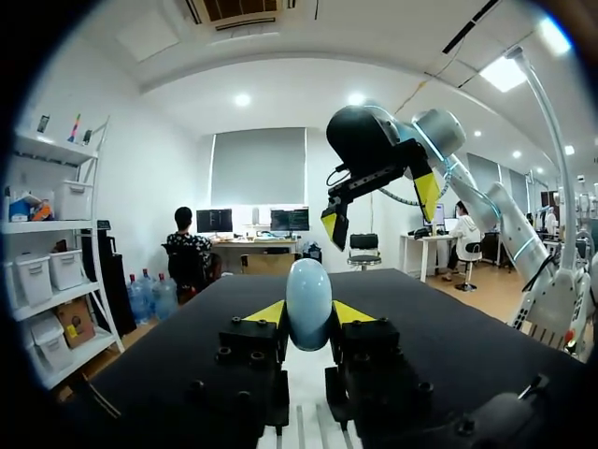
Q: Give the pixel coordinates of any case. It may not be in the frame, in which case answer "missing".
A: (309, 301)
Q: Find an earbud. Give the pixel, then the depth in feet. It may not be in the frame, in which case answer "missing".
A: missing
